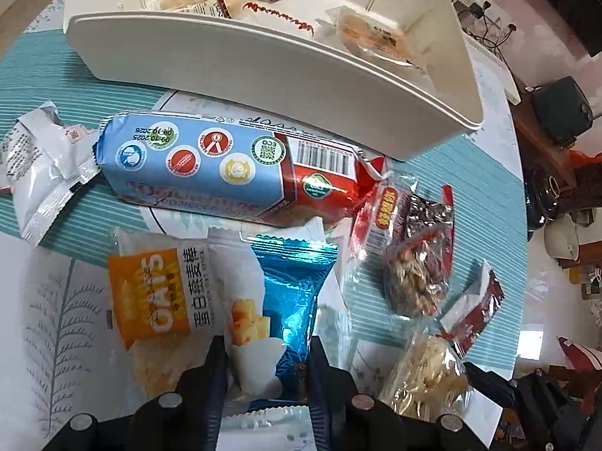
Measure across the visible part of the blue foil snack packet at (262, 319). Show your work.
Real size ≈ 6.5 cm
Edge pixels: (251, 409), (273, 237)
Size in pixels = √((273 − 251)² + (409 − 237)²) = 173 px
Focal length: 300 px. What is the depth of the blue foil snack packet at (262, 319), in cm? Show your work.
Depth = focal length × real size / size in pixels = 300 × 6.5 / 173 = 11.3 cm
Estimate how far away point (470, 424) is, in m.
0.213
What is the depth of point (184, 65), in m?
0.166
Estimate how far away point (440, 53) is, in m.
0.191
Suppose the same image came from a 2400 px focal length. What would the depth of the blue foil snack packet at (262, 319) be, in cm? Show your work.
Depth = focal length × real size / size in pixels = 2400 × 6.5 / 173 = 90.2 cm
